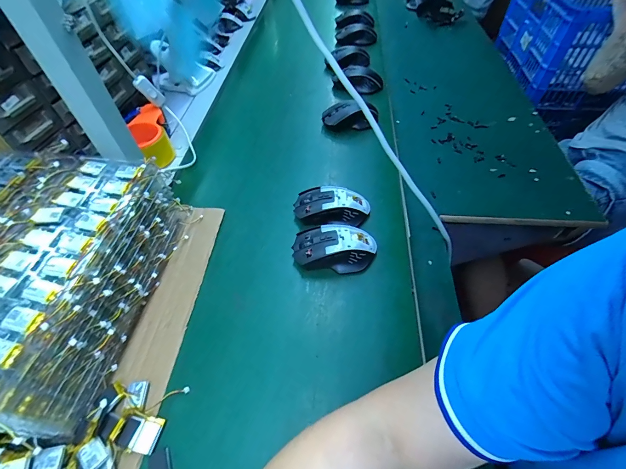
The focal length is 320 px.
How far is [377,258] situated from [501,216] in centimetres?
20.8

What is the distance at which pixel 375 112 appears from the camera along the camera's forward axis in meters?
0.67

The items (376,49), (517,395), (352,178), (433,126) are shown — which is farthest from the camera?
(376,49)

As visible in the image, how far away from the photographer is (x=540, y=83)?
96.5cm

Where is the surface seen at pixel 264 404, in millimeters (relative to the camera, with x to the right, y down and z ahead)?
(-53, 184, 346)

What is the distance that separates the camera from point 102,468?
306mm

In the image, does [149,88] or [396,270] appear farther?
[149,88]

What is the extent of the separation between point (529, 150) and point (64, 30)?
70.6 cm

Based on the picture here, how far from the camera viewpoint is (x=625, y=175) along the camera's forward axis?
2.133 feet

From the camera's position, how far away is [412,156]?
0.57 meters

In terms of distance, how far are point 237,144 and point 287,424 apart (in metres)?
0.51

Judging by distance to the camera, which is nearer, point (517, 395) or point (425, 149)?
point (517, 395)

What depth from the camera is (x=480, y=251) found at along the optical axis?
56.4 cm

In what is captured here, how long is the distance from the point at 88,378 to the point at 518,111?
82.5 centimetres

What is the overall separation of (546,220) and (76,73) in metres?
0.66

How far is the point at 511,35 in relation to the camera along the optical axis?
1.06m

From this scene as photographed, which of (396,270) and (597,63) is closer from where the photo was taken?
(396,270)

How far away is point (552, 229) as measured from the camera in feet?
1.64

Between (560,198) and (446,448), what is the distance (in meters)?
0.45

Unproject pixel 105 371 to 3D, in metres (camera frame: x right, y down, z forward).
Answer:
(-0.226, 0.150, 0.347)

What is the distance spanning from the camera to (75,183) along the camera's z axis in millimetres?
394

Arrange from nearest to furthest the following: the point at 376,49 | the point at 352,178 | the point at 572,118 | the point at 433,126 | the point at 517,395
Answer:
the point at 517,395, the point at 352,178, the point at 433,126, the point at 376,49, the point at 572,118

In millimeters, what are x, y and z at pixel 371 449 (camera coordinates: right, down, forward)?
(43, 158, 234)
